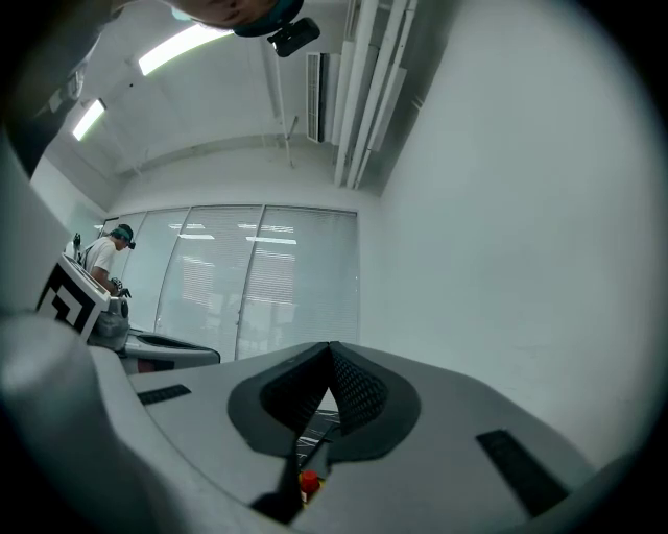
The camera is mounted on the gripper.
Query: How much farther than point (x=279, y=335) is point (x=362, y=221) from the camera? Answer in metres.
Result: 0.44 m
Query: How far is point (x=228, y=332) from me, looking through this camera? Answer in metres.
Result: 1.23 m
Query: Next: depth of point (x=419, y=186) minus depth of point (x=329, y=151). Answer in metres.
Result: -1.08 m
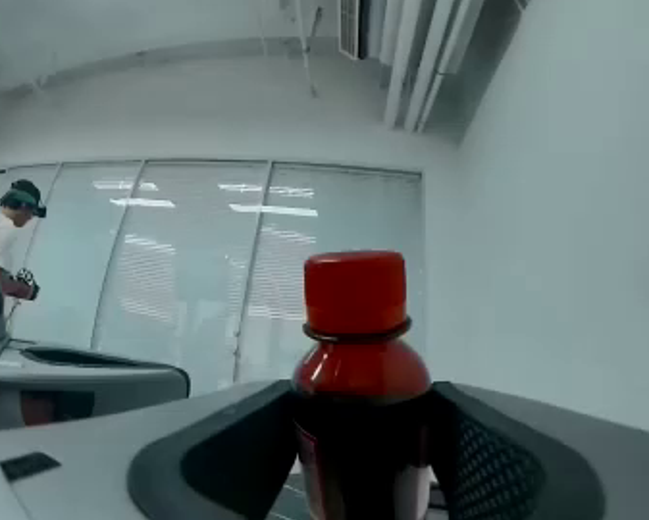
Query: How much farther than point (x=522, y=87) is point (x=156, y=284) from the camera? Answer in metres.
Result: 0.85 m
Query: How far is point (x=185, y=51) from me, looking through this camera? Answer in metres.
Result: 2.38 m
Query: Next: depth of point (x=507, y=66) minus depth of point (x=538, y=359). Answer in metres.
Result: 0.25 m
